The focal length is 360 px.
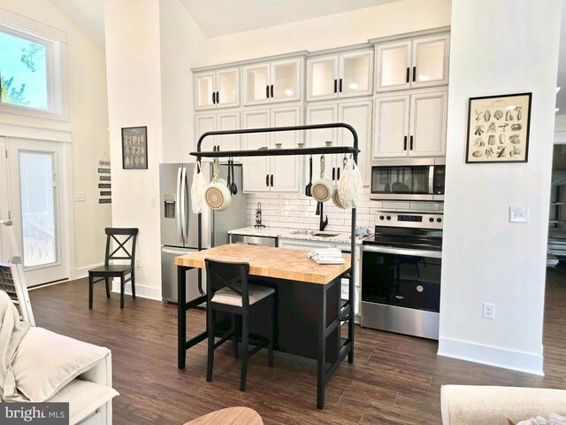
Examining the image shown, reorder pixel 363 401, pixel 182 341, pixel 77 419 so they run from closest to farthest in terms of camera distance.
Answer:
pixel 77 419 → pixel 363 401 → pixel 182 341

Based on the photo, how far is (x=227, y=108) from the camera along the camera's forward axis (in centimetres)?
472

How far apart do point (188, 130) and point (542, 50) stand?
393cm

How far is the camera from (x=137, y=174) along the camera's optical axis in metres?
4.86

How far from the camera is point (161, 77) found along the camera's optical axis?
4.55 m

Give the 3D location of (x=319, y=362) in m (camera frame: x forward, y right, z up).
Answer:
(2.49, 0.25, -1.03)

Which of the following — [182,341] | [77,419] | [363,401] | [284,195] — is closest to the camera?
[77,419]

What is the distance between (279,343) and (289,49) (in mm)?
3625

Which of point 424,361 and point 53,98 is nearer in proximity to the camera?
point 424,361

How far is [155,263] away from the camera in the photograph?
190 inches

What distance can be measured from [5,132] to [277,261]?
4335 mm

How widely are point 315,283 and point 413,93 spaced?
7.46ft

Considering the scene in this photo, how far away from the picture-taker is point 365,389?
2713mm

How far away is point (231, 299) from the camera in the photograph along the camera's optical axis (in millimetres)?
2709

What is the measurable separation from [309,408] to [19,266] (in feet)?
7.09

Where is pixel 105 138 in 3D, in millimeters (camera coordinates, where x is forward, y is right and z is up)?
(6102, -2980, 1241)

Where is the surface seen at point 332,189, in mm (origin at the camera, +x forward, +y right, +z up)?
(2863, 387, 185)

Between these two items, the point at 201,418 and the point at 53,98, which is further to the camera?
the point at 53,98

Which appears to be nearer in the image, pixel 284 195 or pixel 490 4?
pixel 490 4

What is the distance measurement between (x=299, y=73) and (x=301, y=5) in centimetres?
92

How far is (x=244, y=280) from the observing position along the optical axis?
260 cm

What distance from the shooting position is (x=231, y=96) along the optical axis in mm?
4730

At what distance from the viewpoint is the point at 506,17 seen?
292cm
